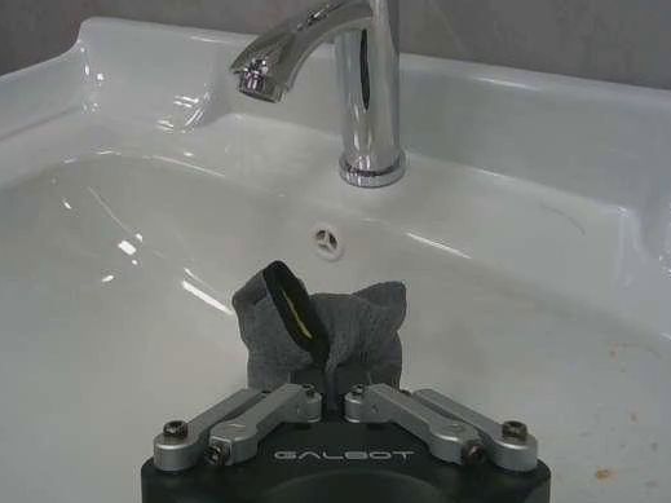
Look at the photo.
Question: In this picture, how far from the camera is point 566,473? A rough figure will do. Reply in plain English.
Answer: The camera is 267 mm from point 566,473.

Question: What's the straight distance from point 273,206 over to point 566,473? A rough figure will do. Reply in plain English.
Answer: It's about 257 mm.

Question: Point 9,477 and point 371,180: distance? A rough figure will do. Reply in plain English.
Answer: I'd say 334 mm.

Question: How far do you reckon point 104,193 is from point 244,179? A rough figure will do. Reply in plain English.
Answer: About 150 mm.

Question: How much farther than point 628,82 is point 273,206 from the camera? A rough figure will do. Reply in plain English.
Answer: 60 mm behind.

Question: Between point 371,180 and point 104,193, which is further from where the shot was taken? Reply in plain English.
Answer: Point 104,193 is more distant.

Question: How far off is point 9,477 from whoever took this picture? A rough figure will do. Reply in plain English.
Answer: 335 mm or so.

